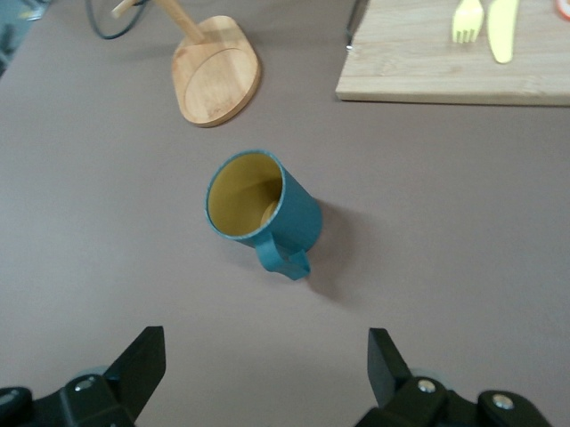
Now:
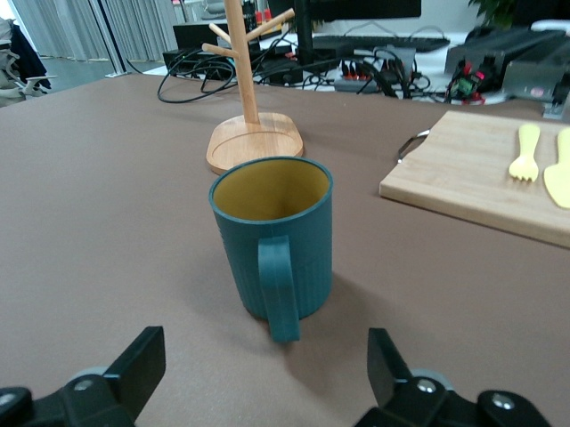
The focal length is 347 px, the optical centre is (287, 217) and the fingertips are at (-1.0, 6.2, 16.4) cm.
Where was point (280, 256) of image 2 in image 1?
[271, 250]
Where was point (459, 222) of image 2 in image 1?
[413, 107]
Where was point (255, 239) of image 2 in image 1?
[252, 244]
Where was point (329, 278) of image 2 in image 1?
[317, 216]
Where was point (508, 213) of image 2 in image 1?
[453, 90]
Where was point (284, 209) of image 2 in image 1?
[266, 186]
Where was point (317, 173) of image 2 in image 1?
[273, 162]
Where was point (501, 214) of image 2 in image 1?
[446, 93]
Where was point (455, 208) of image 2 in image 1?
[406, 97]
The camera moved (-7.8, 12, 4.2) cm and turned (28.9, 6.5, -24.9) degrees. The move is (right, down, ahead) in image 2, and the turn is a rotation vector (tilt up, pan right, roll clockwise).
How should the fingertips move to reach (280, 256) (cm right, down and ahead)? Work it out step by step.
Match in image 1: (271, 250)
Lens distortion: small
Without the rotation = (271, 250) rotated by (-28.9, -6.5, 24.9) degrees = (166, 427)
Parallax in y = 427 - 256 = 171 px
Pixels from centre = 427 - 217 = 210 px
Depth = (focal length * move down - pixels from centre * move ahead) / parallax = (347 * 12 - 210 * 4.2) / 171 = (4164 - 882) / 171 = 3282 / 171 = 19.2 cm
Right of the camera = (x - centre x) * depth / focal length = (280 - 287) * 19.2 / 347 = -0.4 cm
Down from the camera = (y - centre y) * depth / focal length = (256 - 217) * 19.2 / 347 = 2.2 cm
Offset = (right, down, depth) - fingertips = (-0.4, 2.2, 19.2) - (-1.0, 6.2, 16.4) = (0.6, -4.0, 2.8) cm
Between the fingers? no
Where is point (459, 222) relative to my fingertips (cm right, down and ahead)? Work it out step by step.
Match in image 1: (413, 107)
Lens distortion: small
Without the rotation = (413, 107) rotated by (-28.9, -6.5, 24.9) degrees = (367, 335)
Parallax in y = 335 - 222 = 113 px
Pixels from centre = 335 - 217 = 118 px
Depth = (focal length * move down - pixels from centre * move ahead) / parallax = (347 * 12 - 118 * 4.2) / 113 = (4164 - 495.6) / 113 = 3668.4 / 113 = 32.5 cm
Right of the camera = (x - centre x) * depth / focal length = (459 - 287) * 32.5 / 347 = 16.1 cm
Down from the camera = (y - centre y) * depth / focal length = (222 - 217) * 32.5 / 347 = 0.5 cm
Offset = (right, down, depth) - fingertips = (16.1, 0.5, 32.5) - (-1.0, 6.2, 16.4) = (17.1, -5.7, 16.1) cm
Between the fingers? no
